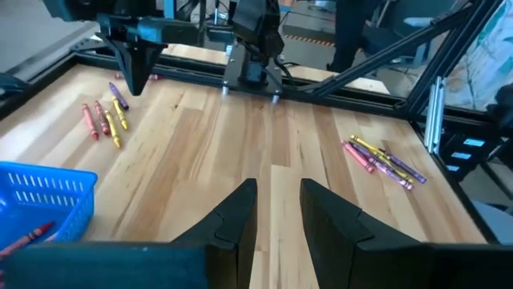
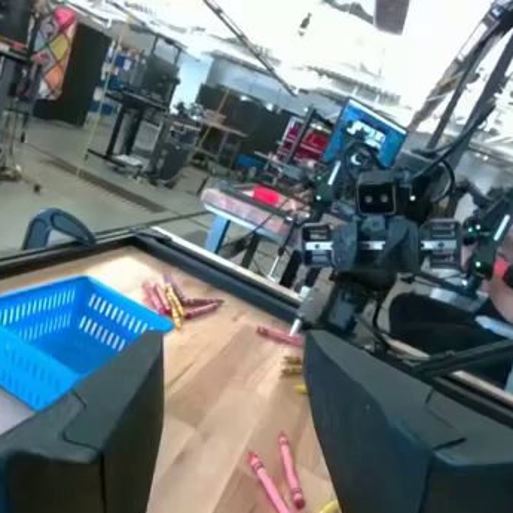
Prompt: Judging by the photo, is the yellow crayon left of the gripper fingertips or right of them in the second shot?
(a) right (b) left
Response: (a) right

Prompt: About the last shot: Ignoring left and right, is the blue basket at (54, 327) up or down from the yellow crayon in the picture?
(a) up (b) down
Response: (a) up

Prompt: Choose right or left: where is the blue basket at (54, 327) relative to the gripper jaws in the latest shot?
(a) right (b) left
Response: (b) left

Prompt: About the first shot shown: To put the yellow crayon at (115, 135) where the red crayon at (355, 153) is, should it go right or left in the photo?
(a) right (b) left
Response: (a) right

